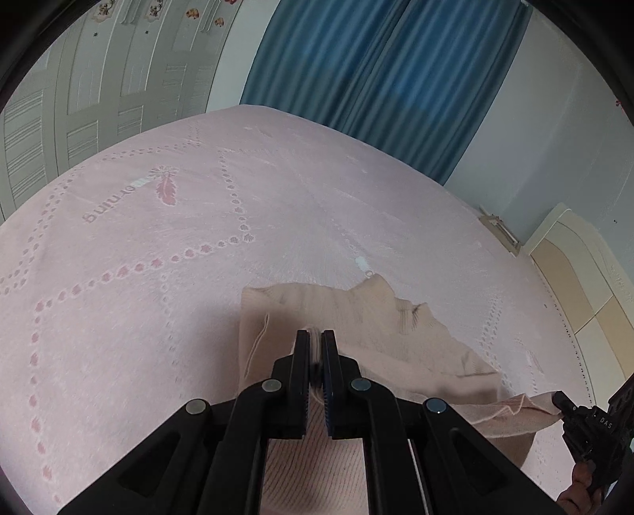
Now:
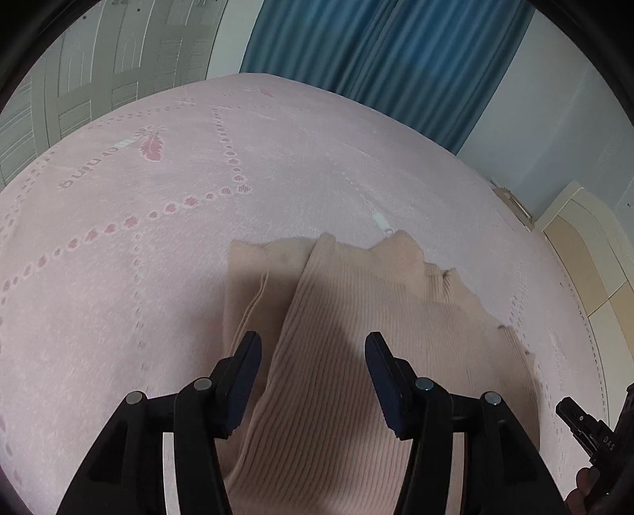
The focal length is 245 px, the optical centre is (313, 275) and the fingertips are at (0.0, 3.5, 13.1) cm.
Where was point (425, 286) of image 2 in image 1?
[396, 320]
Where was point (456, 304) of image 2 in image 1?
[423, 335]
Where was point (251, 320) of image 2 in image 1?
[259, 350]
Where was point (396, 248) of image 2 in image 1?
[372, 288]
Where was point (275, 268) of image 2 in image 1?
[275, 308]
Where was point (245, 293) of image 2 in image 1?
[254, 328]
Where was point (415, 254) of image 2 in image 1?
[387, 292]
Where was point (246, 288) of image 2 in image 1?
[254, 324]
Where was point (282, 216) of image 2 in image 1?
[280, 262]
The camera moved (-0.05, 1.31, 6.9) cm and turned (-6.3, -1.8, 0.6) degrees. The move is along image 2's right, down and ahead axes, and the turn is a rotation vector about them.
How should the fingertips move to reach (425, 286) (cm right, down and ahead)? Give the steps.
Same point in image 1: (396, 320)
Lens distortion: too large to triangulate
Depth ~ 26.4 cm
Right of the camera ~ 13.0 cm
Down from the camera ~ 1.3 cm
From the fingertips = (right, down, depth) - fingertips = (13.0, 1.3, 26.4) - (0.0, 3.5, 13.1) = (13.0, -2.2, 13.3) cm
Between the fingers? no
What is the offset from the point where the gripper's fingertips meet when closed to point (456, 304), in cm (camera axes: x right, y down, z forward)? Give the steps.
Same point in image 1: (423, 335)
Lens distortion: too large to triangulate
Depth ~ 26.9 cm
Right of the camera ~ 18.0 cm
Down from the camera ~ 3.7 cm
From the fingertips = (right, down, depth) - fingertips = (18.0, 3.7, 26.9) - (0.0, 3.5, 13.1) = (18.0, 0.2, 13.8) cm
Between the fingers? no
